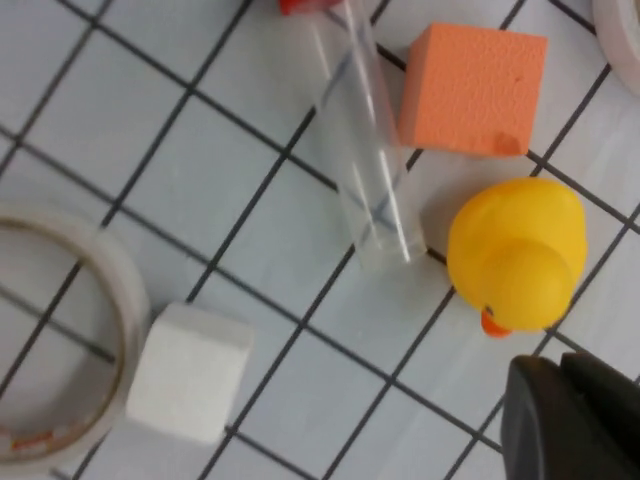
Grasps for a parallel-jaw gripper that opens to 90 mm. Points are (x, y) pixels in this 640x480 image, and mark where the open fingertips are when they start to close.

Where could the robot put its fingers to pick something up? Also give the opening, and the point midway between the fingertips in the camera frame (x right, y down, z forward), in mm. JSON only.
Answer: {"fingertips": [[509, 348], [522, 151]], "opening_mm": 65, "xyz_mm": [64, 2, 202]}

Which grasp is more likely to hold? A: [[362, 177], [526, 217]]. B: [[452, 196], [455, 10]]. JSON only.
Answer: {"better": "B", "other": "slips"}

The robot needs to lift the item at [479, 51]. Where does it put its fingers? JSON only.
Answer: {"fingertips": [[373, 95], [542, 118]]}

